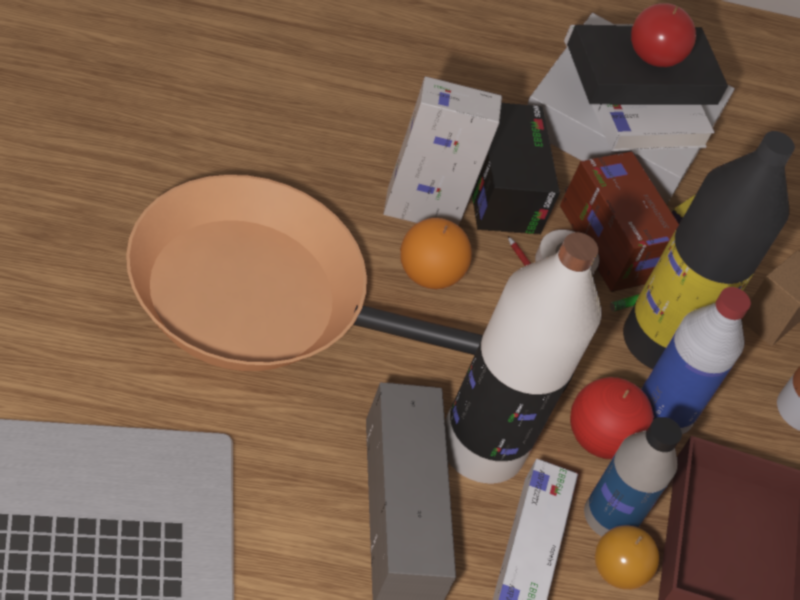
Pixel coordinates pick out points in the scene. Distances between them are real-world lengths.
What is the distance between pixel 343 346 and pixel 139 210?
0.259 meters

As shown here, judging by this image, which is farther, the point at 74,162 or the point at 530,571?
the point at 74,162

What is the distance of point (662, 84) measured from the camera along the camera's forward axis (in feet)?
5.954

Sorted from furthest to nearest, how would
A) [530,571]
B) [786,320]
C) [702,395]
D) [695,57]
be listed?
[695,57]
[786,320]
[702,395]
[530,571]

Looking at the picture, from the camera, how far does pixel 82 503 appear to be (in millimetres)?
1438

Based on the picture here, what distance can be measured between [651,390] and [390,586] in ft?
1.211

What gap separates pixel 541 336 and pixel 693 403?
0.288 m

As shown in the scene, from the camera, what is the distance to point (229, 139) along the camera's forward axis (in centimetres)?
176.3

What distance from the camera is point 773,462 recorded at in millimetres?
1605

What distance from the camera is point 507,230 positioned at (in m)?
1.769

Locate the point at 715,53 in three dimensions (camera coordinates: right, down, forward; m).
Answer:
(0.399, -0.311, 2.041)

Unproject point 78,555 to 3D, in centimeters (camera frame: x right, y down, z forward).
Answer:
(-28.0, 22.2, 140.7)

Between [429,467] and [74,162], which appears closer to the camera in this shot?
[429,467]

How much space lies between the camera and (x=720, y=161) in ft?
6.301

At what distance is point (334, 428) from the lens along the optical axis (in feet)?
5.128

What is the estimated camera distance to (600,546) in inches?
59.30

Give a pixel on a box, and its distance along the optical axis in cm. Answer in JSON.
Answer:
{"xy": [409, 494], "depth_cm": 145.7}

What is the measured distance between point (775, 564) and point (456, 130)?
53.3 cm
